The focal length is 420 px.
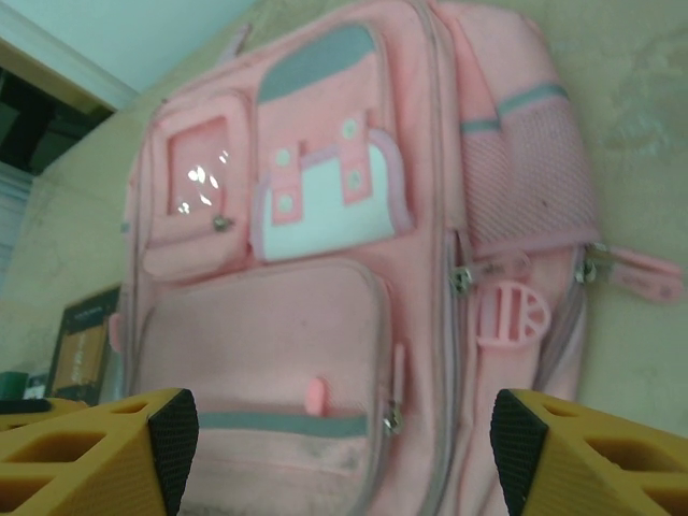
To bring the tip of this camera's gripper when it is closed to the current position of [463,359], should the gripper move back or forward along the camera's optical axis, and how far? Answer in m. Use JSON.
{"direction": "forward", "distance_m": 0.110}

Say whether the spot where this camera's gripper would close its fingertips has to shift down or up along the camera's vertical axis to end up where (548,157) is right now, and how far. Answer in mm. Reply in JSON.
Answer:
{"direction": "up", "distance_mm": 86}

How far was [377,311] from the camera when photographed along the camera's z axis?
0.217 meters

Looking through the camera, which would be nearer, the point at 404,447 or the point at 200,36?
the point at 404,447

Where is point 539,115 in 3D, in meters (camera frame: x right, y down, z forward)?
(0.101, -0.074, 0.217)

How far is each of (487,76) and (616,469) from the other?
224 mm

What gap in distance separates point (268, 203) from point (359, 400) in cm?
14.7

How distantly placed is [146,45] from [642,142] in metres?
0.649

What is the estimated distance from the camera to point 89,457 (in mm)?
64

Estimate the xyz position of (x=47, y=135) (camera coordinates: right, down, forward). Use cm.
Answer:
(-170.5, -69.2, 237.7)

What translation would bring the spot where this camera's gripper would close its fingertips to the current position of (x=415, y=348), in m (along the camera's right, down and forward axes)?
(0.034, 0.011, 0.118)

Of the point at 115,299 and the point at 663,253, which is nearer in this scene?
the point at 663,253

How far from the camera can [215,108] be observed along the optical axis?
338mm

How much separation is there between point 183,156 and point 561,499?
357 millimetres

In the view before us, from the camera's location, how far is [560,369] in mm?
195

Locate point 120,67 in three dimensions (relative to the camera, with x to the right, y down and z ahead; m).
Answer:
(-0.351, -0.296, 0.649)

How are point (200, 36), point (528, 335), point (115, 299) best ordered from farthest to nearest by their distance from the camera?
point (200, 36)
point (115, 299)
point (528, 335)

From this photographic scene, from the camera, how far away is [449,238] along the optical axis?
21.9 centimetres

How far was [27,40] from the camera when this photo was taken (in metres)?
0.603

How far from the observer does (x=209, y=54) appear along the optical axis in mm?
530

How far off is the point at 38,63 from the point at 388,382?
29.53 inches

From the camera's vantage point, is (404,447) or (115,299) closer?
(404,447)

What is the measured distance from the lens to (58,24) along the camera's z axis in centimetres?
58.0

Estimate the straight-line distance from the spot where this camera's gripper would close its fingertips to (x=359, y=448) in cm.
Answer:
12.3

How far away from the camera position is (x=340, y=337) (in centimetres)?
22.8

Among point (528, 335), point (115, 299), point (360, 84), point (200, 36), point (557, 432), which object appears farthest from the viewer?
point (200, 36)

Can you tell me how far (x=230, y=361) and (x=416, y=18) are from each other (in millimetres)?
250
